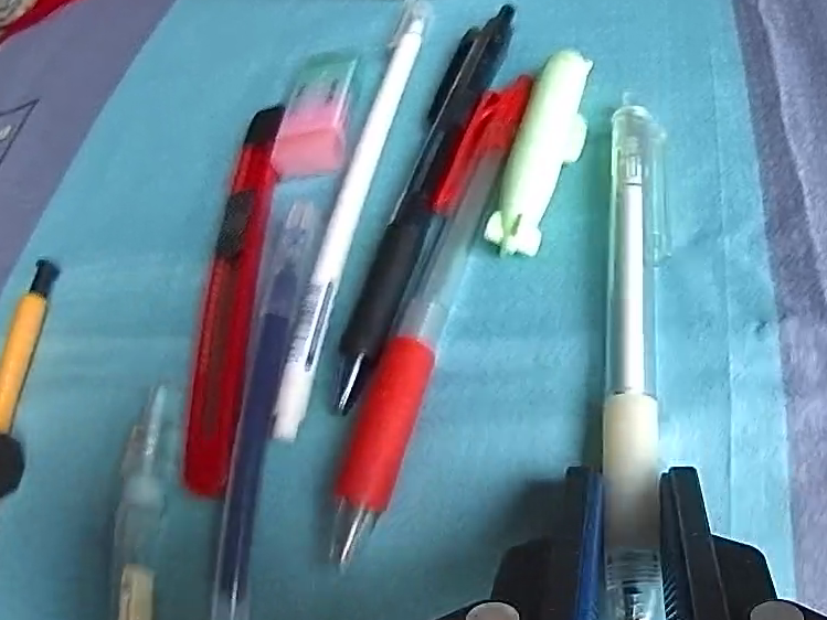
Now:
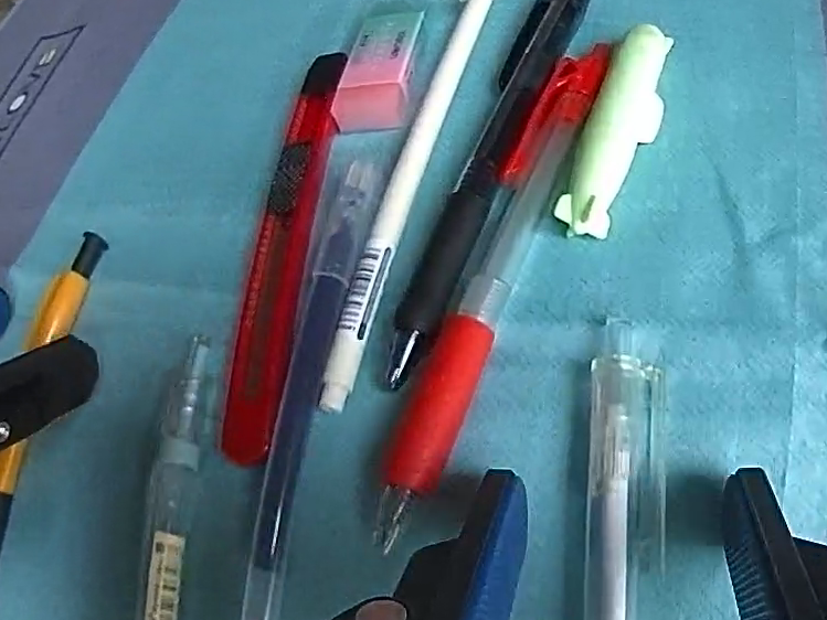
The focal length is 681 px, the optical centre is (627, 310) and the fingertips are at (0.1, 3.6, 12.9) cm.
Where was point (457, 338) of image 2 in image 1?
[400, 359]
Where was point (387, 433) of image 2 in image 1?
[338, 454]
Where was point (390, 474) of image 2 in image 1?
[343, 494]
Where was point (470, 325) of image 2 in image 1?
[412, 347]
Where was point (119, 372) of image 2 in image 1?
[83, 422]
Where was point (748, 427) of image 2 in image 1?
[687, 420]
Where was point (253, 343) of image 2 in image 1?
[208, 382]
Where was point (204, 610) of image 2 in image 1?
out of view
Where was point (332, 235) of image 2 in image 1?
[278, 274]
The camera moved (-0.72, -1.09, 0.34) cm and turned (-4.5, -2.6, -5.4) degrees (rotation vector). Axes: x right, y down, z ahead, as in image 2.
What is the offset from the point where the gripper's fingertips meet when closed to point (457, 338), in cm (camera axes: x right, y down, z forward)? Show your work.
Match in image 1: (400, 359)
Lens distortion: small
Corrected for the turn = (400, 359) rotated by (4.5, 2.6, 5.4) degrees = (433, 285)
Parallax in y = 285 − 338 = -53 px
Pixels from centre = 285 − 310 = -25 px
Depth = (focal length × move down − pixels from centre × move ahead) ÷ parallax = (681 × (-1.09) − (-25) × 0.34) ÷ (-53) = (-742.29 − (-8.5)) ÷ (-53) = -733.79 ÷ (-53) = 13.8 cm
Right of the camera = (x − centre x) × depth ÷ focal length = (457 − 627) × 13.8 ÷ 681 = -3.4 cm
Down from the camera = (y − centre y) × depth ÷ focal length = (338 − 310) × 13.8 ÷ 681 = 0.6 cm
From the fingertips = (right, down, depth) − fingertips = (-3.4, 0.6, 13.8) − (0.1, 3.6, 12.9) = (-3.5, -3.0, 0.9) cm
Between the fingers? no
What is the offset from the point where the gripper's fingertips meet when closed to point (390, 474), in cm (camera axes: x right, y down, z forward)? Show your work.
Match in image 1: (343, 494)
Lens distortion: large, but it has little effect on this depth
Corrected for the turn = (343, 494) rotated by (4.5, 2.6, 5.4) degrees = (370, 410)
Parallax in y = 410 − 474 = -64 px
Pixels from centre = 410 − 310 = 100 px
Depth = (focal length × move down − pixels from centre × move ahead) ÷ parallax = (681 × (-1.09) − 100 × 0.34) ÷ (-64) = (-742.29 − 34) ÷ (-64) = -776.29 ÷ (-64) = 12.1 cm
Right of the camera ≈ -4.5 cm
Down from the camera ≈ 3.1 cm
From the fingertips = (right, down, depth) − fingertips = (-4.5, 3.1, 12.1) − (0.1, 3.6, 12.9) = (-4.6, -0.5, -0.8) cm
Between the fingers? maybe
